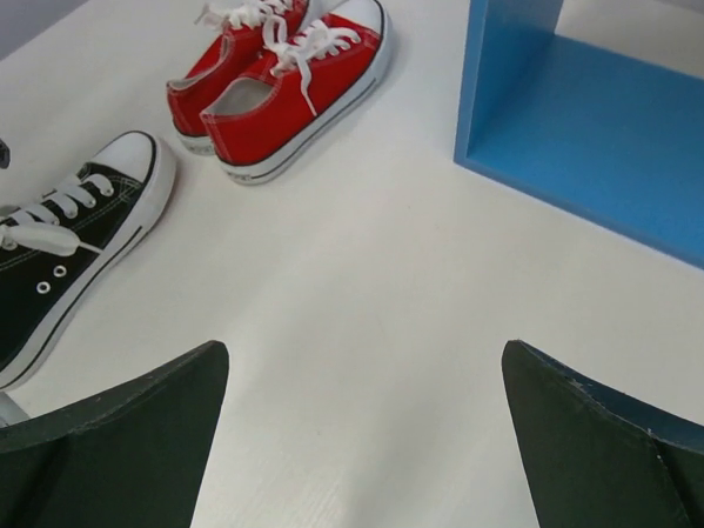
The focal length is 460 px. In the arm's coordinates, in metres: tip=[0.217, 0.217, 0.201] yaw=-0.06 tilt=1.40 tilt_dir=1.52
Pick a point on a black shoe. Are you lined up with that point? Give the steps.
Black shoe: pixel (61, 241)
Going straight down, the gripper lands at: (387, 454)
Gap right in the image ≈ -0.237 m
Gap up in the image ≈ 0.141 m
Image right, in the arm's axes = (cos(yaw), sin(yaw)) = (cos(-0.06), sin(-0.06)) = (0.998, -0.060)
Image up, in the arm's axes = (-sin(yaw), cos(yaw)) = (0.060, 0.998)
Move = gap right × image right + gap up × image up = -0.237 × (0.998, -0.060) + 0.141 × (0.060, 0.998) = (-0.228, 0.155) m
Target = tip + move = (0.217, 0.217) + (-0.228, 0.155) = (-0.011, 0.372) m
Length of the move = √((-0.228)² + 0.155²) = 0.276 m
Lined up (within 0.02 m)? 0.276 ≥ 0.02, so no
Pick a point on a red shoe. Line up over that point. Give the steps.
Red shoe: pixel (312, 79)
Going straight down, the gripper lands at: (387, 454)
Gap right in the image ≈ -0.063 m
Gap up in the image ≈ 0.314 m
Image right, in the arm's axes = (cos(yaw), sin(yaw)) = (cos(-0.06), sin(-0.06)) = (0.998, -0.060)
Image up, in the arm's axes = (-sin(yaw), cos(yaw)) = (0.060, 0.998)
Move = gap right × image right + gap up × image up = -0.063 × (0.998, -0.060) + 0.314 × (0.060, 0.998) = (-0.044, 0.317) m
Target = tip + move = (0.217, 0.217) + (-0.044, 0.317) = (0.173, 0.534) m
Length of the move = √((-0.044)² + 0.317²) = 0.320 m
Already lined up (within 0.02 m)? 0.320 ≥ 0.02, so no
